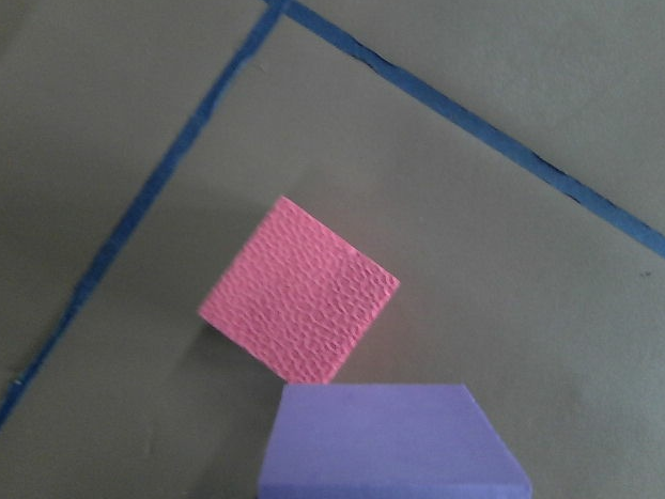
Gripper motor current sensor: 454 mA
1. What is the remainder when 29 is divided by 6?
The remainder is 5.
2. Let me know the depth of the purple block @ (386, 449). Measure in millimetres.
124
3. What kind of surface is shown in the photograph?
It is a plain, greyish, flat surface.
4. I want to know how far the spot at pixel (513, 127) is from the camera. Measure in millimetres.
266
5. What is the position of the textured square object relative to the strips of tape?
The textured square object lies between the two strips of tape, below the corner where they meet.
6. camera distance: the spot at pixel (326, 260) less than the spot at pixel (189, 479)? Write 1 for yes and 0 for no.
1
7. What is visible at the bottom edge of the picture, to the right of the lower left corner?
It is a smooth purple object with a flat, tapered top face.
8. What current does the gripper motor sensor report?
454 mA
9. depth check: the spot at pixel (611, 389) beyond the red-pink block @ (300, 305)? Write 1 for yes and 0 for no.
1
